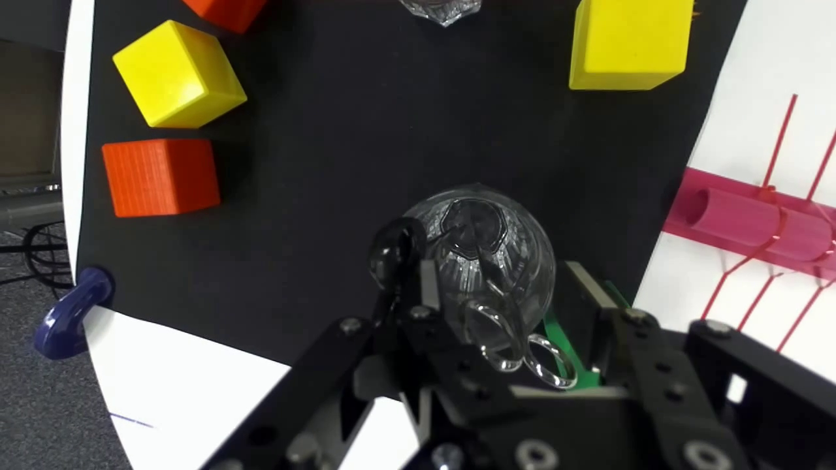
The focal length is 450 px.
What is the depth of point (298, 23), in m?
0.31
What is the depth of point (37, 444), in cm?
143.0
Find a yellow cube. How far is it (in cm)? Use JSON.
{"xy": [172, 64], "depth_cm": 27.8}
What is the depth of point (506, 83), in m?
0.30
